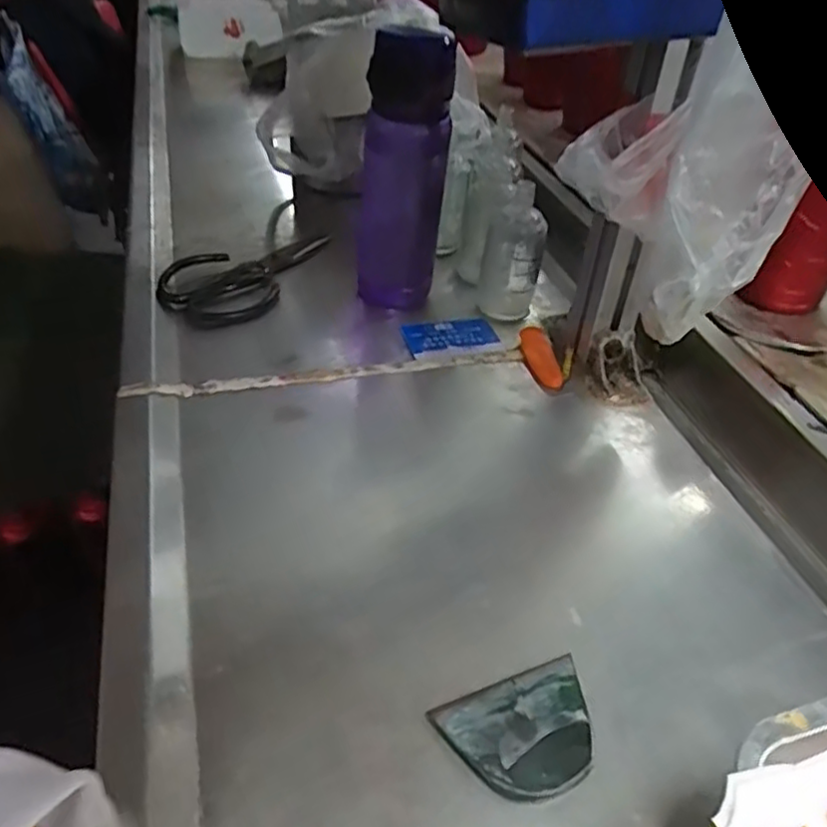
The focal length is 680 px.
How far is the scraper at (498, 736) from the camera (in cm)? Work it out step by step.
Endpoints: (426, 717), (572, 657)
Physical size ~ 7.9 cm
Apparent size = sqrt((572 - 426)**2 + (717 - 657)**2) = 158 px
Distance = focal length * physical size / apparent size = 680 * 7.9 / 158 = 34.0 cm
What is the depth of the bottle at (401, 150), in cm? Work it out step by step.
Endpoints: (413, 26), (395, 309)
Physical size ~ 24.3 cm
Apparent size = sqrt((413 - 395)**2 + (309 - 26)**2) = 284 px
Distance = focal length * physical size / apparent size = 680 * 24.3 / 284 = 58.2 cm
